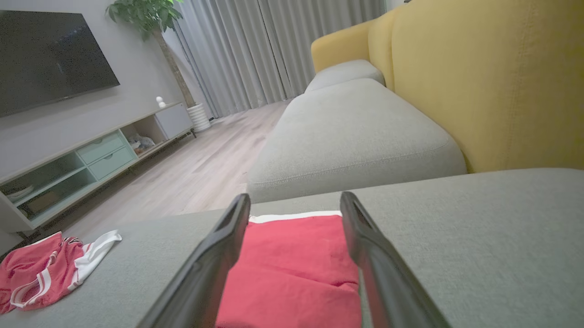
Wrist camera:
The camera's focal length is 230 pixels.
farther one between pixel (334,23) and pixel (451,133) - pixel (334,23)
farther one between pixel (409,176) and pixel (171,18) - pixel (171,18)
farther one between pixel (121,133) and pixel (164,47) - pixel (164,47)
